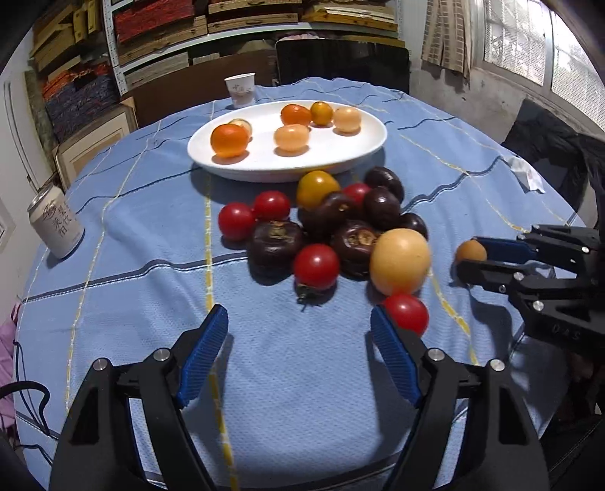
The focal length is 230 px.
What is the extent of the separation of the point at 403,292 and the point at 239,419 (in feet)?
0.384

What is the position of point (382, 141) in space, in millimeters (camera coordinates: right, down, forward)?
(91, -117, 223)

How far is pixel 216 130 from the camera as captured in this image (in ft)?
0.782

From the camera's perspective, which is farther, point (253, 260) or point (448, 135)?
point (448, 135)

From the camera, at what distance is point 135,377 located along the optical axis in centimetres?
6.1

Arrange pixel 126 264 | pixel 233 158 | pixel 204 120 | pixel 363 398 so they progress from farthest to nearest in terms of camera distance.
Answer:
pixel 204 120
pixel 233 158
pixel 126 264
pixel 363 398

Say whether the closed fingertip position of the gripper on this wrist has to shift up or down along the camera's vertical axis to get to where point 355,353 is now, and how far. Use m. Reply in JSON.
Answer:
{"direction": "down", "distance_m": 0.025}

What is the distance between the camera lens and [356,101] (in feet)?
1.476

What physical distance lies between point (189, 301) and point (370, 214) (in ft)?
0.469

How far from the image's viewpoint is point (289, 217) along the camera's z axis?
0.666ft

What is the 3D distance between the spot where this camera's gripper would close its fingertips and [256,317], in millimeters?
31

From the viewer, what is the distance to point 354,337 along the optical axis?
0.129 metres

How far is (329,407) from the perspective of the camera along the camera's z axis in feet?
0.335

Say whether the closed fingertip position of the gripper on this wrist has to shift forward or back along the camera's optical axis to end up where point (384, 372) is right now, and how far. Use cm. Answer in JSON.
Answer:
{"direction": "back", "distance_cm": 1.9}

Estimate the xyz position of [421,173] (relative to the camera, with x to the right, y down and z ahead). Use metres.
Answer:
(0.146, -0.091, 0.239)

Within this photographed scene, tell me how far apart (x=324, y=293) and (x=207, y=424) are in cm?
11.2

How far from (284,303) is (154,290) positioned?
0.345 feet

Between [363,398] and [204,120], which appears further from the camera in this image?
[204,120]

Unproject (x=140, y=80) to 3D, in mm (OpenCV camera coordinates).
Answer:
(-916, -977, 835)

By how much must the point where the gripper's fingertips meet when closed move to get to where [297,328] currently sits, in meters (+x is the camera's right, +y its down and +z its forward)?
(-0.001, 0.013, 0.004)

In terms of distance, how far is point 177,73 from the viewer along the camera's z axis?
88.9 centimetres

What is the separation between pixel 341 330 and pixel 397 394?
52mm

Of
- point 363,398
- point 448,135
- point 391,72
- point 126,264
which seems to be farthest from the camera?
point 391,72

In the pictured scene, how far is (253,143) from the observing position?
0.295 m

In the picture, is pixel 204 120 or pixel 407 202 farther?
pixel 204 120

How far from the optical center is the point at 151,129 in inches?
18.78

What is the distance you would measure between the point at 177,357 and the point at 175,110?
1424mm
